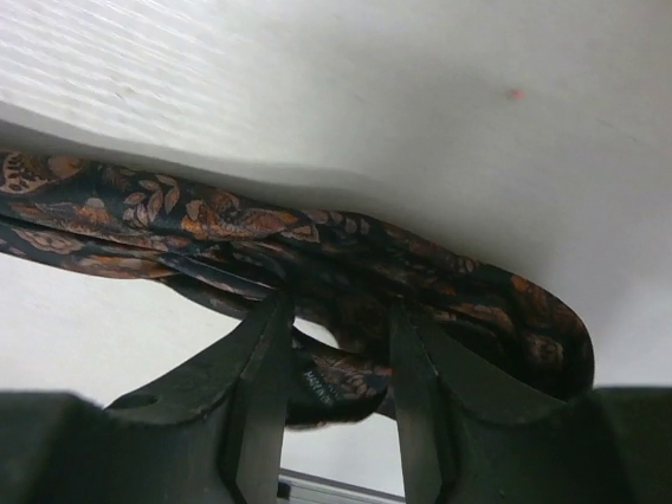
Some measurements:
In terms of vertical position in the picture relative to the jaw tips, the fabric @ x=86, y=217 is further up.
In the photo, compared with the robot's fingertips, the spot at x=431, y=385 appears lower.
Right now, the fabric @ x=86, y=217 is 72 mm from the gripper tips.
